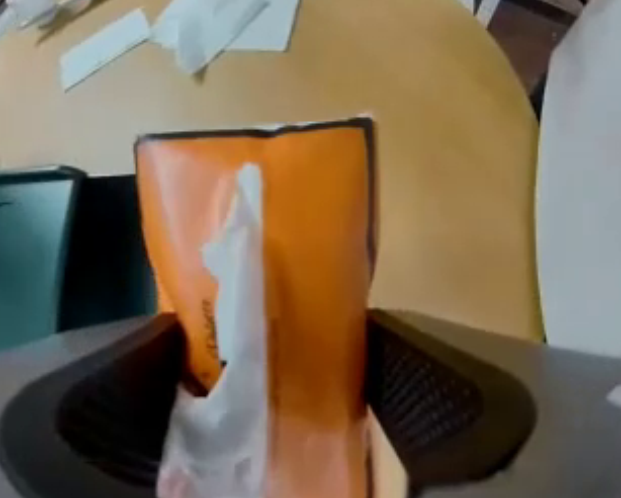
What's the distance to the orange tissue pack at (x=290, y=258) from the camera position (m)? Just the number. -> 0.070
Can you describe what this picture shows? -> A gripper with two dark textured fingers holds an orange packet with white tissue-like material sticking out, above a light wood-coloured table with some white items and a dark green object on it.
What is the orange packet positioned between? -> It is between the two dark fingers of the gripper.
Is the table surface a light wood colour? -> Yes, the table has a light wood-coloured top.
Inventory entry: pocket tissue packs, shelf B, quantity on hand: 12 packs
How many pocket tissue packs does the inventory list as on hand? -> 12 packs
